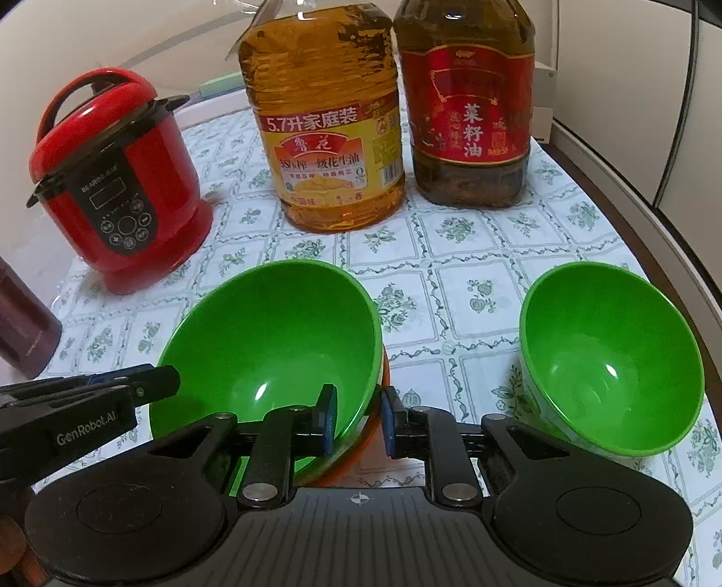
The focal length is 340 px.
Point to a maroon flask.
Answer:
(18, 316)

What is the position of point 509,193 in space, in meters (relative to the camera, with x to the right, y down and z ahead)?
(0.185, -0.127, 0.387)

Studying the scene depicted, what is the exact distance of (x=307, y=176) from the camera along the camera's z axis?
358 mm

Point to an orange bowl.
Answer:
(347, 461)

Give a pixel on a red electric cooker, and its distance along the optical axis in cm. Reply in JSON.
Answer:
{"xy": [118, 192], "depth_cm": 29.9}

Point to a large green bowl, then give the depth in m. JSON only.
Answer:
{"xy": [273, 325], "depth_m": 0.213}

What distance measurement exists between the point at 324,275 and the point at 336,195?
0.21 m

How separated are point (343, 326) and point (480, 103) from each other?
0.27 meters

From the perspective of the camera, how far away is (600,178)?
1.21 m

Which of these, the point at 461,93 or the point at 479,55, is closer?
the point at 479,55

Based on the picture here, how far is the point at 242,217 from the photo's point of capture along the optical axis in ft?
1.50

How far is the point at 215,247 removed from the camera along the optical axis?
1.374 feet

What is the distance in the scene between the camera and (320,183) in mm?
363

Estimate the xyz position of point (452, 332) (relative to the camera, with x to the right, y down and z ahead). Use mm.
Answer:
(78, 33, 283)

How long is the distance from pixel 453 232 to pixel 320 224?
0.512 ft

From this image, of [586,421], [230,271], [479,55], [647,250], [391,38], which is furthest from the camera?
[647,250]

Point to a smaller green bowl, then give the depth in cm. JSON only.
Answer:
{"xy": [610, 356], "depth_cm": 22.1}

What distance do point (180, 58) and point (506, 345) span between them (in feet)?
5.91

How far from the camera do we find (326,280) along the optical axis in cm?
18.8

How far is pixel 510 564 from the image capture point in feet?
0.12

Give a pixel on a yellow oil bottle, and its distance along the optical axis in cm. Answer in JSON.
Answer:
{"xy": [324, 133], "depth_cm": 31.8}

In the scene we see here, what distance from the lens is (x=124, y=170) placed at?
0.29 metres

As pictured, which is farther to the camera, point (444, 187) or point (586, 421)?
point (444, 187)
